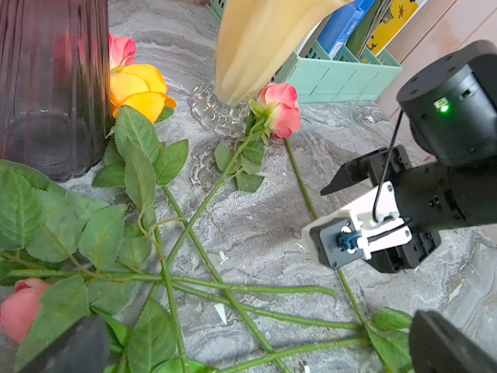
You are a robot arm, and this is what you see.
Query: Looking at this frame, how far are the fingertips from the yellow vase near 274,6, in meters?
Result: 0.262 meters
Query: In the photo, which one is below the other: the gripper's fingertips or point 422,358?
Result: Point 422,358
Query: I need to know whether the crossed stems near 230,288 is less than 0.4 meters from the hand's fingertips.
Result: Yes
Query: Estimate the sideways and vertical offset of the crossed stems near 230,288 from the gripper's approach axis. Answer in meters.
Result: Left 0.026 meters / down 0.155 meters
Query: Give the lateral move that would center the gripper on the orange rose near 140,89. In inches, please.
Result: Left 4.4 inches
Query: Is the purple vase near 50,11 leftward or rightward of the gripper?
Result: Left
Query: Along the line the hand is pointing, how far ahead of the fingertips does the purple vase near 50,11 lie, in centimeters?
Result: 14.6 centimeters
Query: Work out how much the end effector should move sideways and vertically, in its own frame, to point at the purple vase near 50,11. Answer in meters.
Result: Left 0.126 meters / up 0.065 meters
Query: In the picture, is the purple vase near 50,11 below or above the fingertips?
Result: Above
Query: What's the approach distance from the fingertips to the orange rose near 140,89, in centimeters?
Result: 23.3 centimeters
